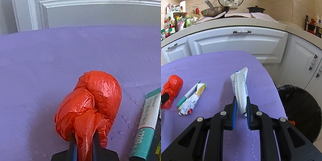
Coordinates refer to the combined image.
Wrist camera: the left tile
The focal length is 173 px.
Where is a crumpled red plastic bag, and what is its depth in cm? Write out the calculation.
Pixel: (93, 100)
Edge pixels: (54, 120), (107, 138)
Apparent size = sqrt((107 - 54)^2 + (138 - 120)^2) = 56 px
Actual size ≈ 4.2 cm
Distance from the camera = focal length * actual size / apparent size = 173 * 4.2 / 56 = 13.0 cm
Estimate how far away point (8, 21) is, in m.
0.482
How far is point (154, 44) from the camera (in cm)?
27.8
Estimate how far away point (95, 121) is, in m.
0.118
